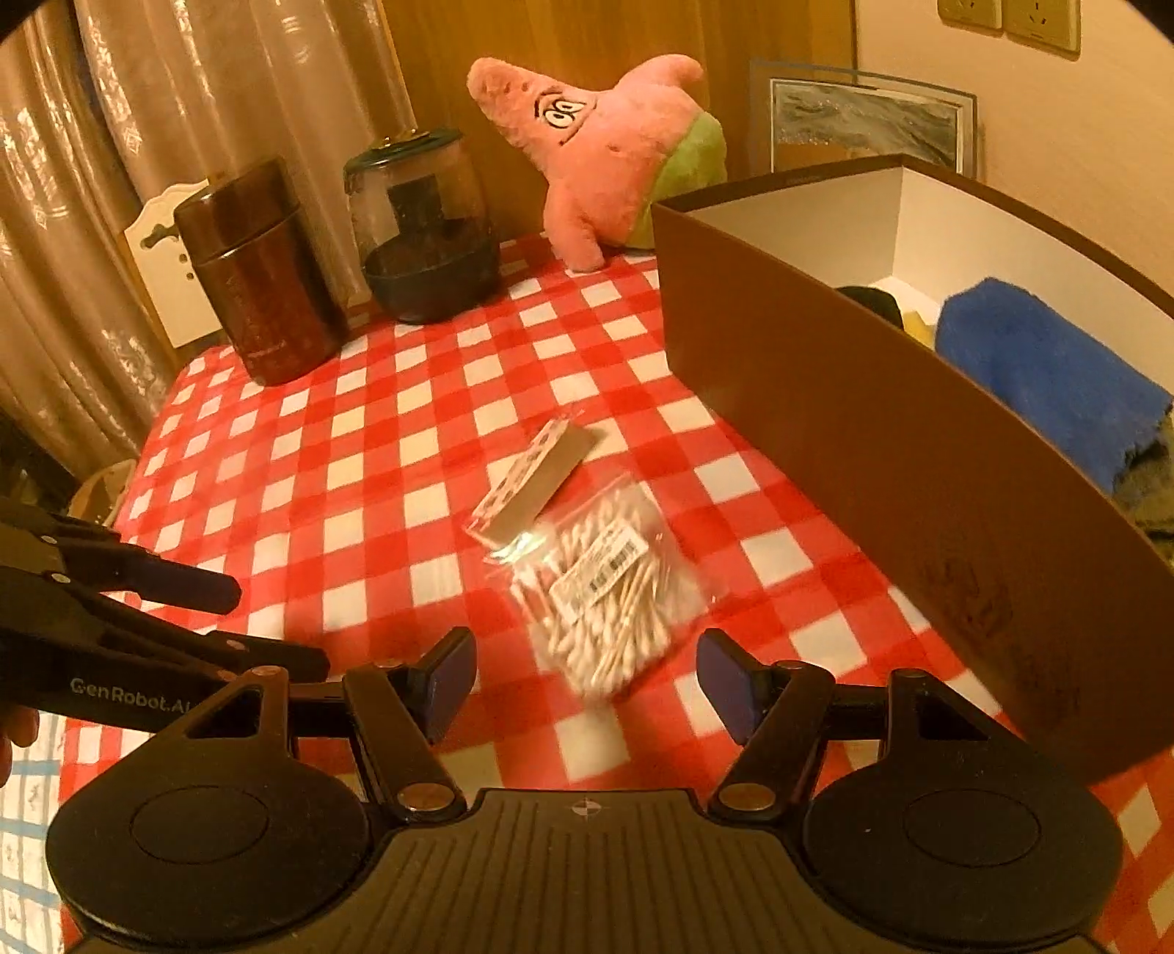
What is the true length of the small patterned packet, not its size in pixels?
(A) 18cm
(B) 4cm
(C) 39cm
(D) 8cm
=> D
Compare the depth of the brown box and the pink star plush. Which is farther?
(A) the pink star plush
(B) the brown box
=> A
The small patterned packet — how wide is it in reality?
(A) 3cm
(B) 4cm
(C) 8cm
(D) 6cm
=> A
Identify whichever of the small patterned packet and the dark brown canister lies farther from the camera.
(A) the dark brown canister
(B) the small patterned packet
=> A
